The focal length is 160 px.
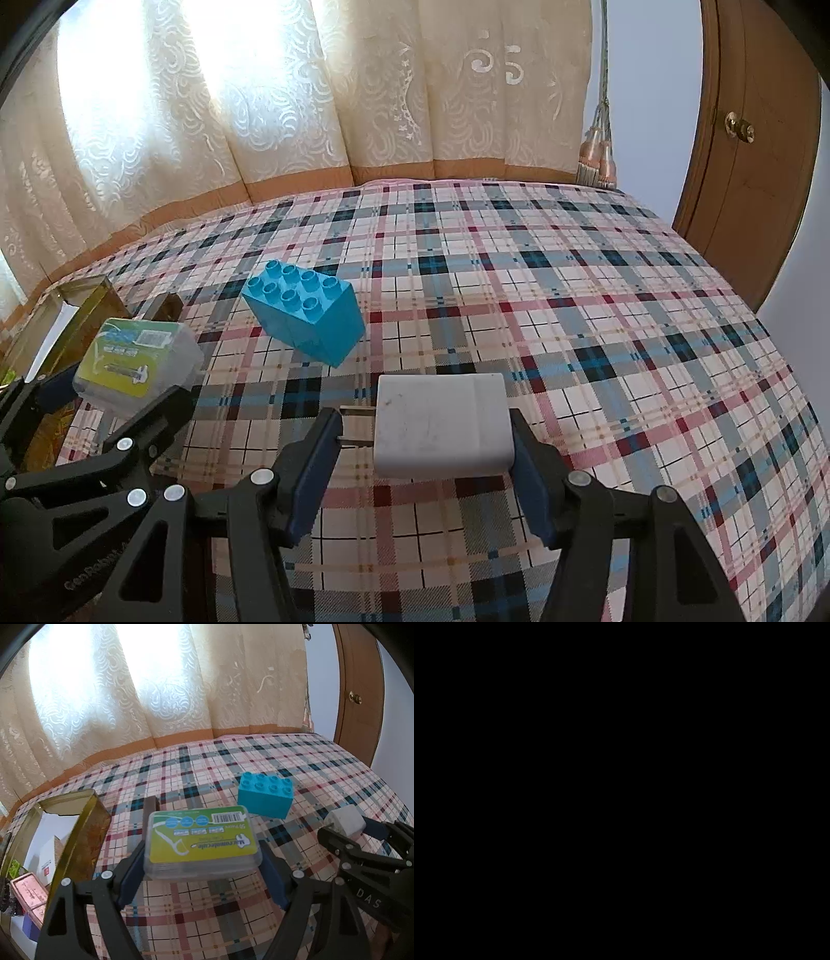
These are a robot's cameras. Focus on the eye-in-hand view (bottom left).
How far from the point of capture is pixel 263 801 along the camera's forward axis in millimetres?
169

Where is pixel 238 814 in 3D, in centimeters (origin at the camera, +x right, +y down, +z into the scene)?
(2.8, 1.0, 11.7)

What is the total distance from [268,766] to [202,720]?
0.630 feet

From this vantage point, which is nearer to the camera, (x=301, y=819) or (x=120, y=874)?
(x=120, y=874)

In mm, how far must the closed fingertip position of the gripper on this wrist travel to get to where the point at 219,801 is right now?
91

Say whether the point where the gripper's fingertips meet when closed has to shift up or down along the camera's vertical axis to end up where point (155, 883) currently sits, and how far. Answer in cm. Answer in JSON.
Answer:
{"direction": "down", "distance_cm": 4.6}

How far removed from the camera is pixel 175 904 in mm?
117

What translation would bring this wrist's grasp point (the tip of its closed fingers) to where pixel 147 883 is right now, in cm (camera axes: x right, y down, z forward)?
(-5.3, 4.6, 0.3)

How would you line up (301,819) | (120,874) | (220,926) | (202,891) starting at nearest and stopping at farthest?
(120,874) → (220,926) → (202,891) → (301,819)

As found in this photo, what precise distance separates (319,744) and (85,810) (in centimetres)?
54.3

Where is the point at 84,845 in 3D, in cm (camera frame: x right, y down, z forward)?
(-13.2, 5.1, 13.6)

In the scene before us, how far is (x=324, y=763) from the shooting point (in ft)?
0.87

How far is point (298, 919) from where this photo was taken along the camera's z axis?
4.0 centimetres

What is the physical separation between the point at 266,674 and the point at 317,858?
0.40 meters

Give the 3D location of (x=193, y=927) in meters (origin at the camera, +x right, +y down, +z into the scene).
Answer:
(-0.008, 0.105, 0.100)

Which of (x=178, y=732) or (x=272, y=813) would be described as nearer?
(x=272, y=813)

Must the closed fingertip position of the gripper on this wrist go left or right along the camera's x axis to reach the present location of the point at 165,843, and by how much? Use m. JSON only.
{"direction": "left", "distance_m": 0.024}

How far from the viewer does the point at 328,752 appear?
30.6 centimetres

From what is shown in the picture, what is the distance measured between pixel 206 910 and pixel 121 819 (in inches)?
6.53

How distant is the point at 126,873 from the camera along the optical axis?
0.07 meters

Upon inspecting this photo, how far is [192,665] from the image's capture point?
239 millimetres

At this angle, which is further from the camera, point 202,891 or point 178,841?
point 202,891

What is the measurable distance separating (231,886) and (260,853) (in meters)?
0.06

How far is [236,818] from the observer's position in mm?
114

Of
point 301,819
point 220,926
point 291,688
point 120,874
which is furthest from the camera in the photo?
point 291,688

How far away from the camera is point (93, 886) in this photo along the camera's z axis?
0.190 feet

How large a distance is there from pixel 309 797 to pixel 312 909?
6.31 inches
